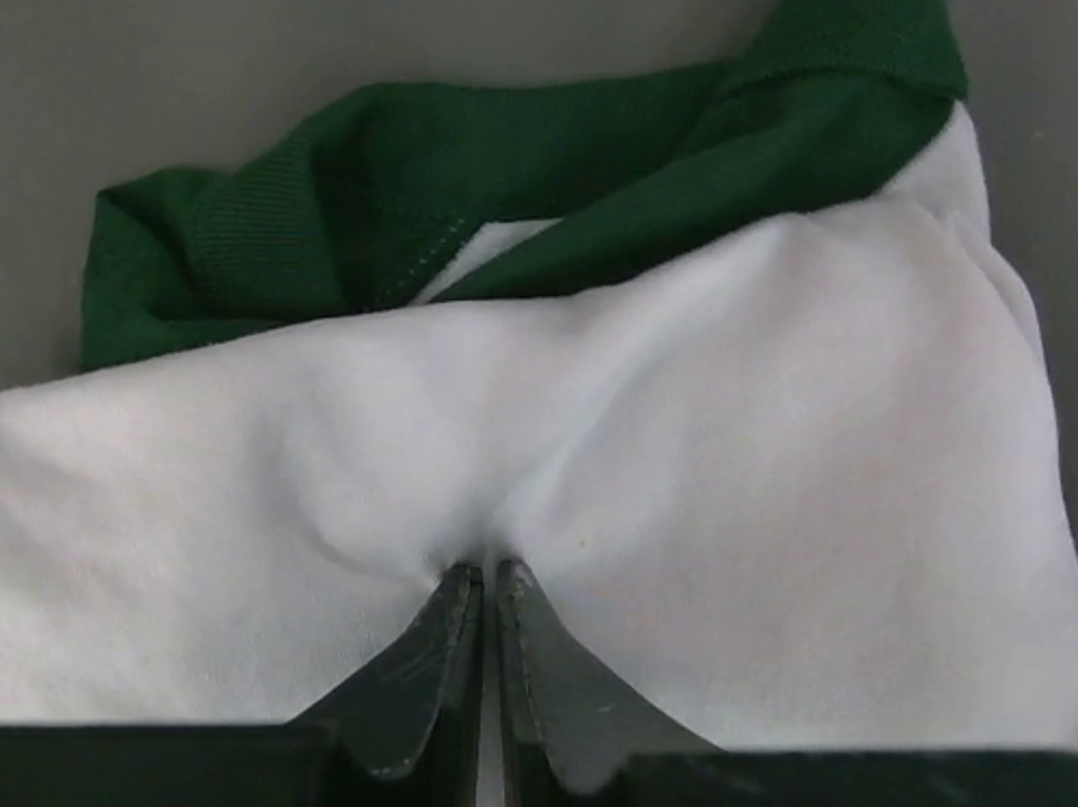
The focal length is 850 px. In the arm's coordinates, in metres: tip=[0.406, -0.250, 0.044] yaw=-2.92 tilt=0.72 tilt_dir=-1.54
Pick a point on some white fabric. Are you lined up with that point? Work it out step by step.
White fabric: at (767, 457)
Going straight down, the gripper lands at: (471, 549)
Error right in the picture ≈ 0.042 m
Error up in the picture ≈ 0.024 m
Picture right, in the arm's axes = (cos(yaw), sin(yaw)) = (cos(-2.92), sin(-2.92)) = (-0.976, -0.220)
Picture up, in the arm's axes = (-sin(yaw), cos(yaw)) = (0.220, -0.976)
Move = error right * picture right + error up * picture up = 0.042 * (-0.976, -0.220) + 0.024 * (0.220, -0.976) = (-0.036, -0.033) m
New position = tip + move = (0.406, -0.250) + (-0.036, -0.033) = (0.370, -0.283) m
Distance to move = sqrt((-0.036)^2 + (-0.033)^2) = 0.049 m
Lined up (within 0.02 m)? 0.049 >= 0.02, so no
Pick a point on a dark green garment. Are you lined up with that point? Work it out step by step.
Dark green garment: at (338, 223)
Going straight down, the gripper lands at: (471, 549)
Error right in the picture ≈ -0.023 m
Error up in the picture ≈ 0.062 m
Picture right, in the arm's axes = (cos(yaw), sin(yaw)) = (cos(-2.92), sin(-2.92)) = (-0.976, -0.220)
Picture up, in the arm's axes = (-sin(yaw), cos(yaw)) = (0.220, -0.976)
Move = error right * picture right + error up * picture up = -0.023 * (-0.976, -0.220) + 0.062 * (0.220, -0.976) = (0.036, -0.055) m
New position = tip + move = (0.406, -0.250) + (0.036, -0.055) = (0.442, -0.305) m
Distance to move = sqrt(0.036^2 + (-0.055)^2) = 0.066 m
Lined up (within 0.02 m)? 0.066 >= 0.02, so no
